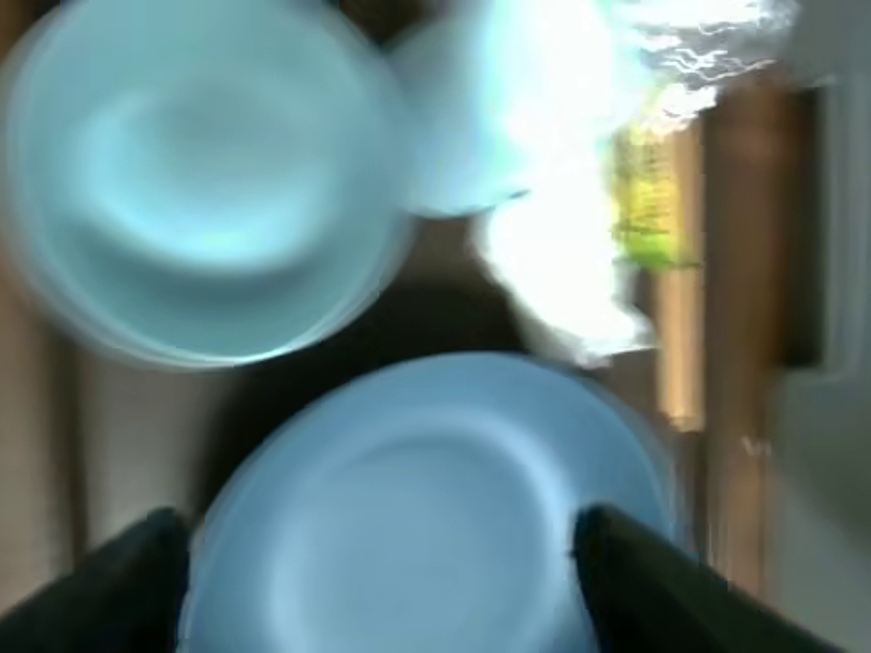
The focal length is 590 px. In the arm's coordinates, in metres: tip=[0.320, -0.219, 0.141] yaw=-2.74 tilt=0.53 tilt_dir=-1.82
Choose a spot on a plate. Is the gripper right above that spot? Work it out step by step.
Plate: pixel (416, 490)
Spot straight below the gripper: (256, 397)
Gap right in the image ~ 0.068 m
Gap up in the image ~ -0.043 m
Image right, in the arm's axes = (cos(yaw), sin(yaw)) = (cos(-2.74), sin(-2.74)) = (-0.920, -0.391)
Image up, in the arm's axes = (-sin(yaw), cos(yaw)) = (0.391, -0.920)
Move = gap right * image right + gap up * image up = 0.068 * (-0.920, -0.391) + (-0.043) * (0.391, -0.920) = (-0.079, 0.013) m
New position = tip + move = (0.320, -0.219) + (-0.079, 0.013) = (0.241, -0.206) m
Length of the move = sqrt((-0.079)**2 + 0.013**2) = 0.080 m
Lined up (within 0.02 m)? 0.080 >= 0.02, so no
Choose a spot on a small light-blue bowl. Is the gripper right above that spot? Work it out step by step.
Small light-blue bowl: pixel (207, 200)
Spot straight below the gripper: (256, 397)
Gap right in the image ~ -0.019 m
Gap up in the image ~ 0.076 m
Image right, in the arm's axes = (cos(yaw), sin(yaw)) = (cos(-2.74), sin(-2.74)) = (-0.920, -0.391)
Image up, in the arm's axes = (-sin(yaw), cos(yaw)) = (0.391, -0.920)
Move = gap right * image right + gap up * image up = -0.019 * (-0.920, -0.391) + 0.076 * (0.391, -0.920) = (0.047, -0.062) m
New position = tip + move = (0.320, -0.219) + (0.047, -0.062) = (0.367, -0.281) m
Length of the move = sqrt(0.047**2 + (-0.062)**2) = 0.078 m
Lined up (within 0.02 m)? 0.078 >= 0.02, so no
